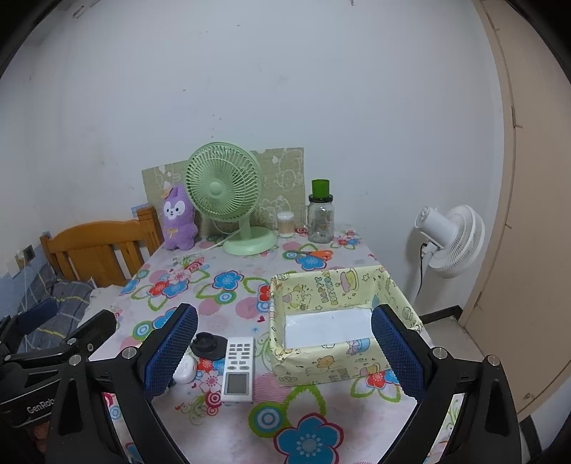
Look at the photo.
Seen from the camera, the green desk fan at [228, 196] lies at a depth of 51.1 cm.
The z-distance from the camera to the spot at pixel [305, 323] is 36.6 cm.
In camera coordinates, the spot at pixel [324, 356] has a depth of 21.9 cm.
